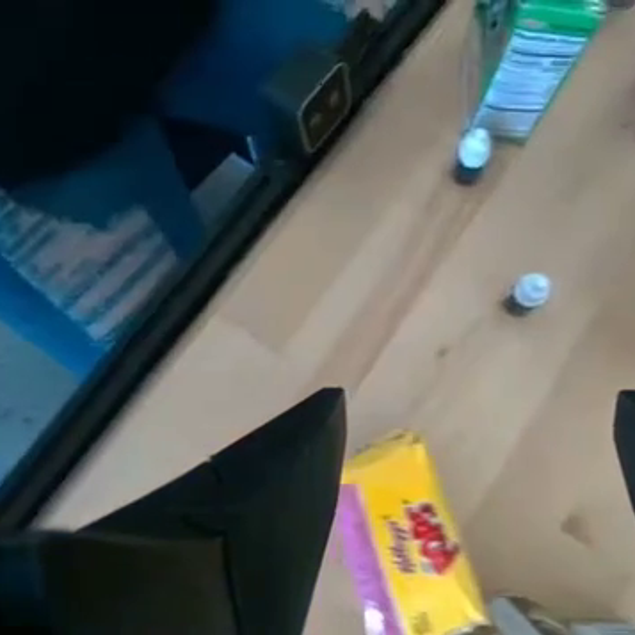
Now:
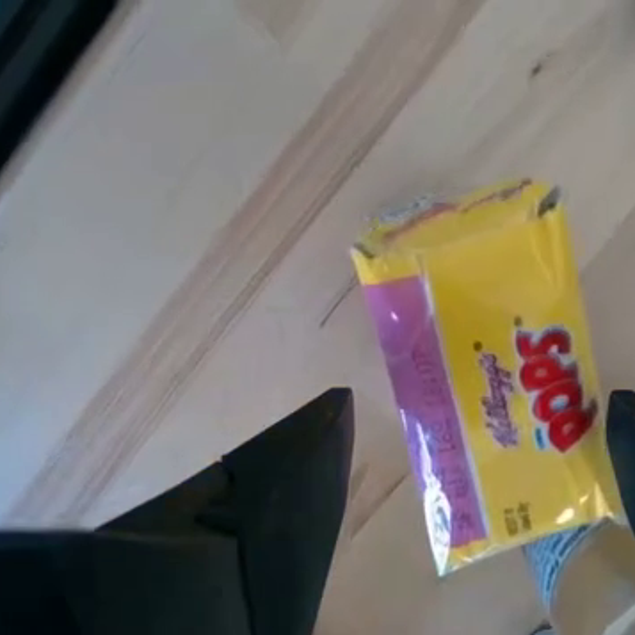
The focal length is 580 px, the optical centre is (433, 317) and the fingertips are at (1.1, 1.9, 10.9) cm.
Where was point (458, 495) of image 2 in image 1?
[384, 609]
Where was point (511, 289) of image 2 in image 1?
[401, 484]
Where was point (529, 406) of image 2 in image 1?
[417, 549]
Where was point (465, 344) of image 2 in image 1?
[379, 517]
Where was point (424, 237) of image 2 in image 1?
[359, 462]
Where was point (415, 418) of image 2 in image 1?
[356, 564]
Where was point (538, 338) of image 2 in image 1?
[416, 509]
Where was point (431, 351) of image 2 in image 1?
[362, 522]
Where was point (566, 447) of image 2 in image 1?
[442, 572]
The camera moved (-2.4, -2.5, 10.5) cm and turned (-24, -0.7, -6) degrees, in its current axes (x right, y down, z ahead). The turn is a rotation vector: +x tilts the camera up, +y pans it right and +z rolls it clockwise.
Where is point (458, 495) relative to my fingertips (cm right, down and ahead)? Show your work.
In image 1: (384, 609)
Lens distortion: small
Without the rotation = (384, 609) rotated by (24, 0.7, 6) degrees = (381, 339)
Parallax in y = 339 − 495 = -156 px
Pixels from centre = 339 − 317 = 22 px
Depth = (focal length × move down − pixels from centre × move ahead) ÷ parallax = (580 × (-2.5) − 22 × 10.5) ÷ (-156) = (-1450 − 231) ÷ (-156) = -1681 ÷ (-156) = 10.8 cm
Right of the camera = (x − centre x) × depth ÷ focal length = (458 − 433) × 10.8 ÷ 580 = 0.5 cm
Down from the camera = (y − centre y) × depth ÷ focal length = (495 − 317) × 10.8 ÷ 580 = 3.3 cm
From the fingertips = (right, down, depth) − fingertips = (0.5, 3.3, 10.8) − (1.1, 1.9, 10.9) = (-0.6, 1.4, -0.1) cm
Between the fingers? maybe
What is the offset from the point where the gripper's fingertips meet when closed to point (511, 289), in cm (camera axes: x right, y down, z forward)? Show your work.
In image 1: (401, 484)
Lens distortion: small
Without the rotation = (401, 484) rotated by (24, 0.7, 6) degrees = (405, 233)
Parallax in x = 405 − 511 = -106 px
Pixels from centre = 405 − 433 = -28 px
Depth = (focal length × move right − pixels from centre × move ahead) ÷ parallax = (580 × (-2.4) − (-28) × 10.5) ÷ (-106) = (-1392 − (-294)) ÷ (-106) = -1098 ÷ (-106) = 10.4 cm
Right of the camera = (x − centre x) × depth ÷ focal length = (511 − 433) × 10.4 ÷ 580 = 1.4 cm
Down from the camera = (y − centre y) × depth ÷ focal length = (289 − 317) × 10.4 ÷ 580 = -0.5 cm
From the fingertips = (right, down, depth) − fingertips = (1.4, -0.5, 10.4) − (1.1, 1.9, 10.9) = (0.3, -2.4, -0.5) cm
Between the fingers? no
